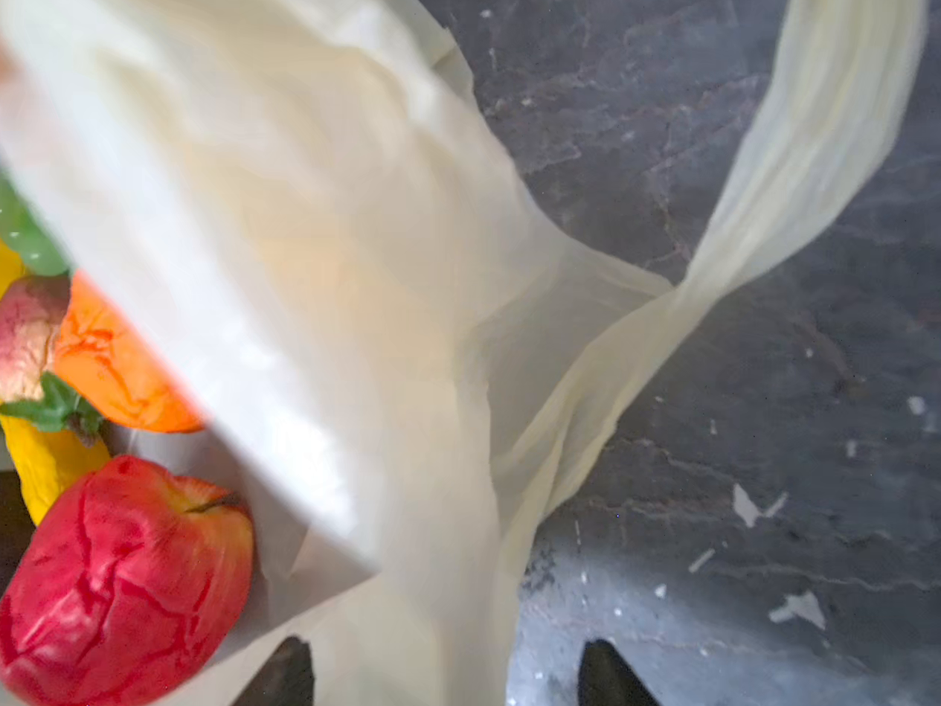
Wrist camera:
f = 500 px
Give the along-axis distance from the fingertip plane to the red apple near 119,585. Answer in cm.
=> 4.0 centimetres
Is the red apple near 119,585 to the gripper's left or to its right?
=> Left
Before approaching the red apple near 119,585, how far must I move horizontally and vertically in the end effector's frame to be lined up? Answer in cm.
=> Left 9.1 centimetres / down 2.6 centimetres
